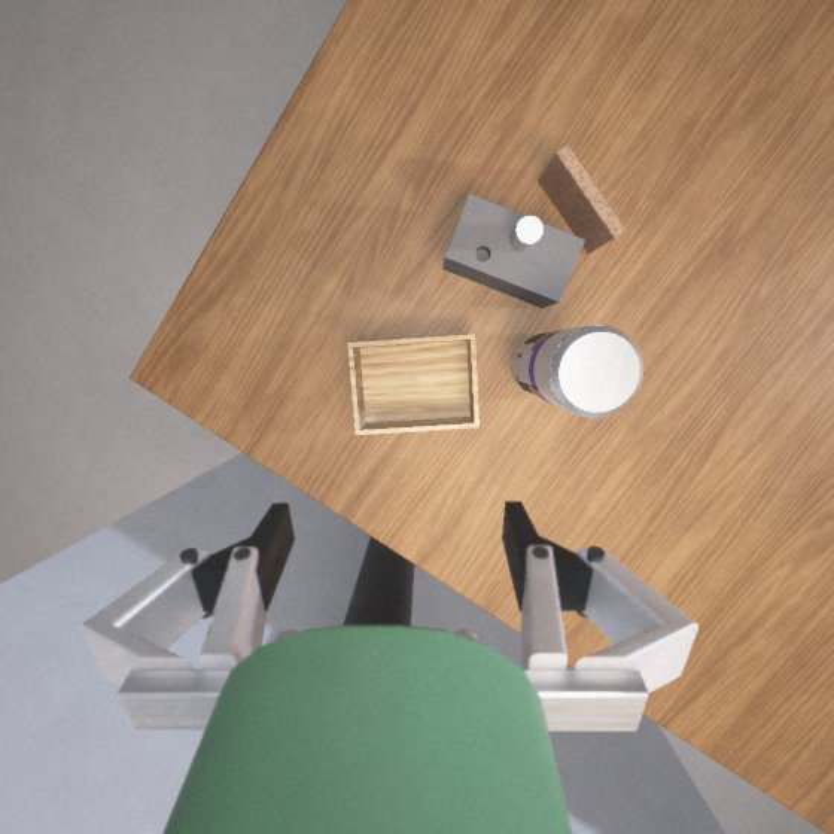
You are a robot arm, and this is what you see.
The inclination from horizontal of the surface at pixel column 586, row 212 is 89°.
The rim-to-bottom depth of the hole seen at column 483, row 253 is 0.010 m.
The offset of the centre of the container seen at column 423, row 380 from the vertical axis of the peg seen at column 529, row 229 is 0.132 m.
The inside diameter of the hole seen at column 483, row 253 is 0.011 m.
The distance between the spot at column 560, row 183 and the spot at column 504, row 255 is 0.071 m.
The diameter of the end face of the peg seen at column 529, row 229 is 0.018 m.
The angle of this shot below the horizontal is 82°.
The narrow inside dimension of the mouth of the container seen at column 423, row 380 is 0.065 m.
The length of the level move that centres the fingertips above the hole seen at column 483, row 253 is 0.136 m.
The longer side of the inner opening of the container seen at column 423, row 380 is 0.091 m.
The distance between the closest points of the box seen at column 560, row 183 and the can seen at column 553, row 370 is 0.071 m.
